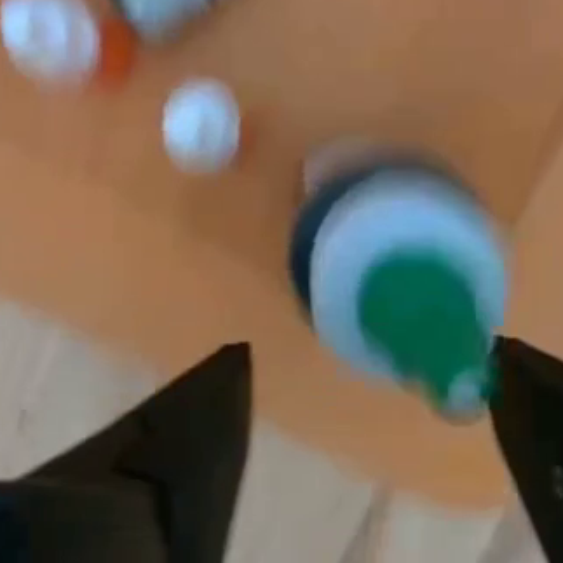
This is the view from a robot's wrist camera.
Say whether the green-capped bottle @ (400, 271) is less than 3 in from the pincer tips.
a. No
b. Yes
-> b
